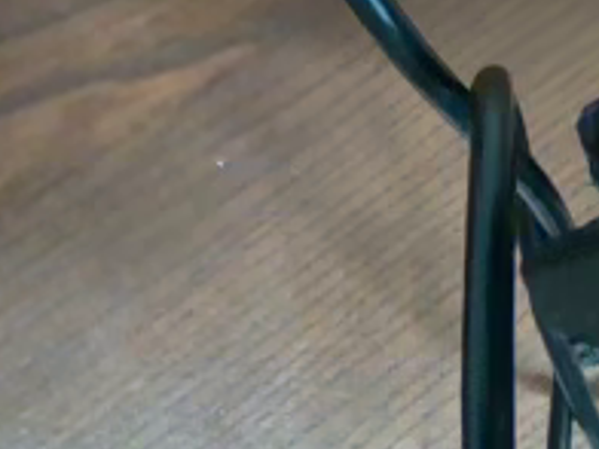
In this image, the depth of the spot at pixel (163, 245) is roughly 24 cm.
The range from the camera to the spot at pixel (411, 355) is 25 cm.
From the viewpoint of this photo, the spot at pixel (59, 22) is 24 cm away.
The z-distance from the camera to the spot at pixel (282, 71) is 25 cm.
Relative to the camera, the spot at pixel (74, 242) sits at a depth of 24 cm.
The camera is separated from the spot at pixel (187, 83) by 25 cm.
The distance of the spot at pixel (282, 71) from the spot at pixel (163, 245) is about 5 cm.
